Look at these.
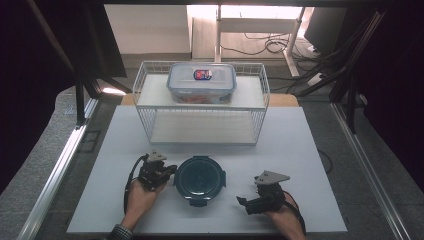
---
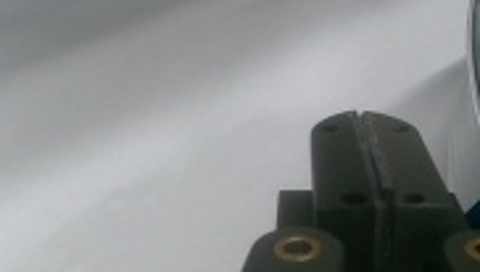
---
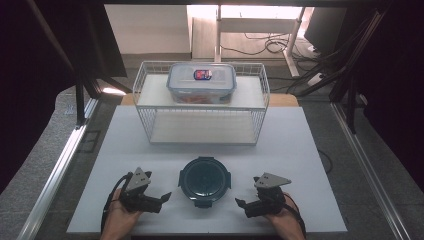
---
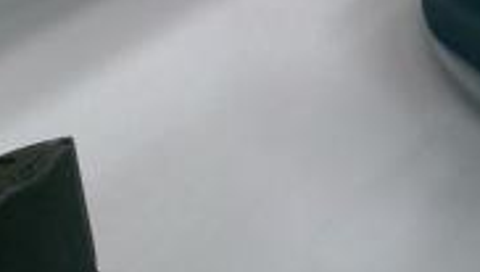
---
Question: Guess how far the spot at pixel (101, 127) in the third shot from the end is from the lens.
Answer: Roughly 6.0 in from the viewpoint.

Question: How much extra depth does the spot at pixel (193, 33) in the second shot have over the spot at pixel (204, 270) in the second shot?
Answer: It's 1.4 in farther away.

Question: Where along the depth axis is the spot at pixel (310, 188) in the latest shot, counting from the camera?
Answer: It's 6.3 in away.

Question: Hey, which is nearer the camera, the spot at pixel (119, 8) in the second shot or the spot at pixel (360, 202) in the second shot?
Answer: the spot at pixel (360, 202) in the second shot

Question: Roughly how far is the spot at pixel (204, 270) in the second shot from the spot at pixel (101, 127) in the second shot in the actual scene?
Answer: Close to 1.8 in.

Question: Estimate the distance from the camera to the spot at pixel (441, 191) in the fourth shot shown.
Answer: It's 6.1 in away.

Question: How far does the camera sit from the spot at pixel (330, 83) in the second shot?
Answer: Estimated at 6.4 in.

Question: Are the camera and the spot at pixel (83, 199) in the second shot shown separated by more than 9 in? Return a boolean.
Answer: false

